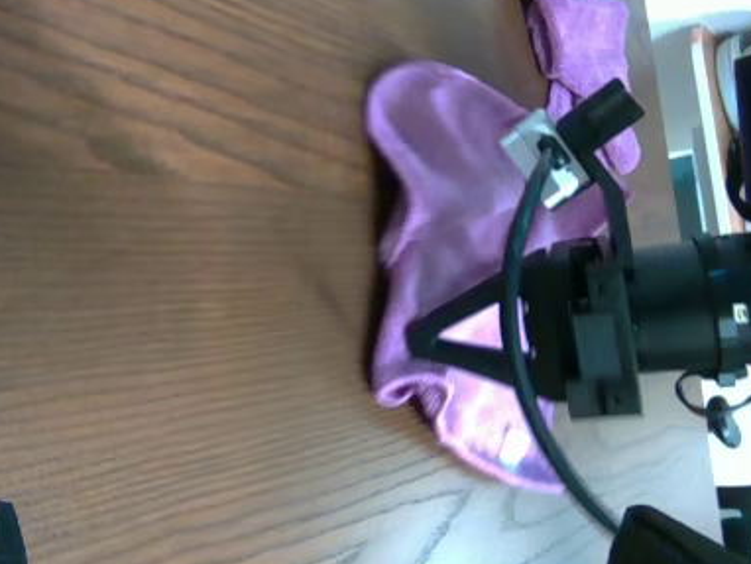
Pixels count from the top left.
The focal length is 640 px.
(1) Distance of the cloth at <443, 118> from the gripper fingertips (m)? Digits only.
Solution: 0.343
